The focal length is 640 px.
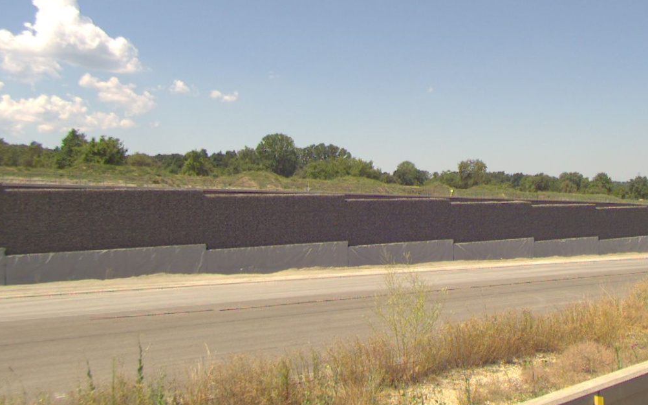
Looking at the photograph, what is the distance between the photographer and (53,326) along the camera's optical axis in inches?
762

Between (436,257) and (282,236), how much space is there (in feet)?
42.7

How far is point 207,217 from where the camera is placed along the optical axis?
3750 cm

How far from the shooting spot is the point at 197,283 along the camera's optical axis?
102 ft

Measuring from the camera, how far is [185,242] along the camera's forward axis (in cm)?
3679

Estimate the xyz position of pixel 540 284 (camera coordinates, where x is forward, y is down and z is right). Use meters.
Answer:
(29.99, 3.77, 10.44)

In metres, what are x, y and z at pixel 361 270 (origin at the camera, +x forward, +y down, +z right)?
(37.82, 3.87, 2.30)

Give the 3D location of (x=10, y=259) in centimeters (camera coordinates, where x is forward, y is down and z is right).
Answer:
(3171, 257, -1468)

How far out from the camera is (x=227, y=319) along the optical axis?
20070 mm

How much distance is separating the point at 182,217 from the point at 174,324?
58.6 feet

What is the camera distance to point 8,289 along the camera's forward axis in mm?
28440

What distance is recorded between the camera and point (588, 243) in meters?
58.3

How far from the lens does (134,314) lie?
70.0ft

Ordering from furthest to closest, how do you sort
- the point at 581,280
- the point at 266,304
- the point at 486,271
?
the point at 486,271
the point at 581,280
the point at 266,304

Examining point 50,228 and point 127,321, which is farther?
point 50,228

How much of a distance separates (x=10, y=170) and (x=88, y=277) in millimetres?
42988

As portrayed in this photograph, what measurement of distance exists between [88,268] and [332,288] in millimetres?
13280

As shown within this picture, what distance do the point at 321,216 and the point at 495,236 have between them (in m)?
17.0

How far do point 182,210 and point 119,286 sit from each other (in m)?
7.44

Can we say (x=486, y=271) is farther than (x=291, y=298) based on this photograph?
Yes

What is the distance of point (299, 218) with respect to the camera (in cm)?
4092

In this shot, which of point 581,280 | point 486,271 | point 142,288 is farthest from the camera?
point 486,271

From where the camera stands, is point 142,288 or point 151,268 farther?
point 151,268
